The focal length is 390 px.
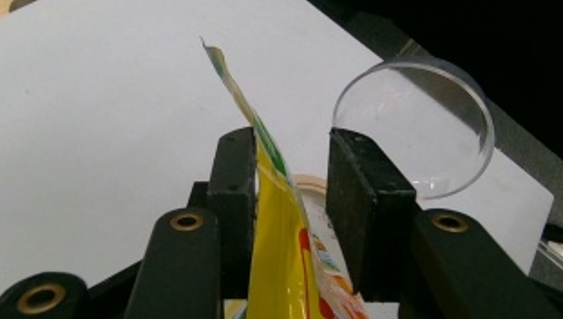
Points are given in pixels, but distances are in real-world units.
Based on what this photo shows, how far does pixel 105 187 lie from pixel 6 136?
0.08 meters

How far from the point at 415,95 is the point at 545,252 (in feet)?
4.66

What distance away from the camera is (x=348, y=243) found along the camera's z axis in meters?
0.09

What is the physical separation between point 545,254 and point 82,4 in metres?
1.50

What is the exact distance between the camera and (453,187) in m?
0.21

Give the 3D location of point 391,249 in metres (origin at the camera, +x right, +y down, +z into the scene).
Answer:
(0.022, 0.018, 0.082)

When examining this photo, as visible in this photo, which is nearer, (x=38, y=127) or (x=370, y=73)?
(x=370, y=73)

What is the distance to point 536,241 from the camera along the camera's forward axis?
403 millimetres

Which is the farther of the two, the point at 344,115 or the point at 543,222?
the point at 543,222

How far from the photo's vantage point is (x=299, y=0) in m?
0.45

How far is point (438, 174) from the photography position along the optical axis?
0.21m

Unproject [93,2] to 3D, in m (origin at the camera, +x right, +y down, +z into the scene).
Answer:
(-0.179, -0.149, 0.359)

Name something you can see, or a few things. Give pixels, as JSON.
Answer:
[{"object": "bag", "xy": [277, 256]}]

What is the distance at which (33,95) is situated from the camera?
11.83 inches

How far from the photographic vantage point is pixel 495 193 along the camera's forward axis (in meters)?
0.41

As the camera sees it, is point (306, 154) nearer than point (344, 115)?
No

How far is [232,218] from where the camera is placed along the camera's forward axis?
0.08 m

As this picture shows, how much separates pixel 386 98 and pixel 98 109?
0.23m
